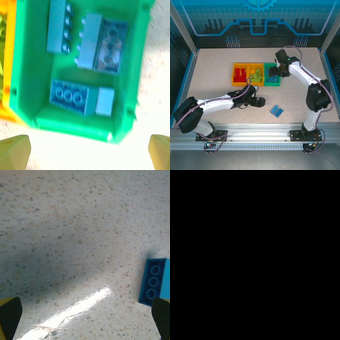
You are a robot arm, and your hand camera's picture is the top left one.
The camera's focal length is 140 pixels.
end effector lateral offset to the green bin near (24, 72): 6.4 cm left
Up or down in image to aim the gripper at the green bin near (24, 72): up
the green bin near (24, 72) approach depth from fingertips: 6.6 cm
